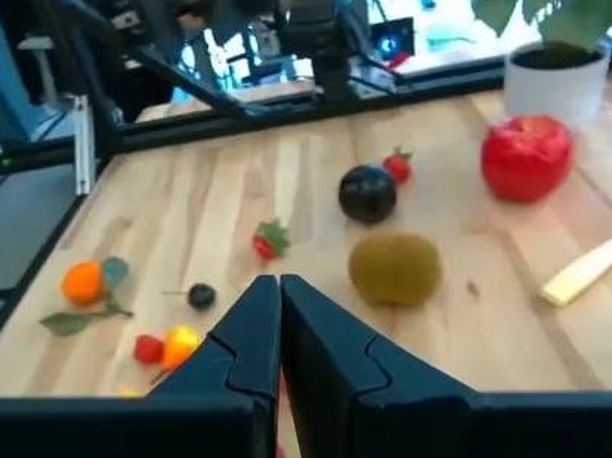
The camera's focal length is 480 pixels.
[request] How far am I from the dark plum, measured at the fingertips? Roughly is fine.
[reply] approx 38 cm
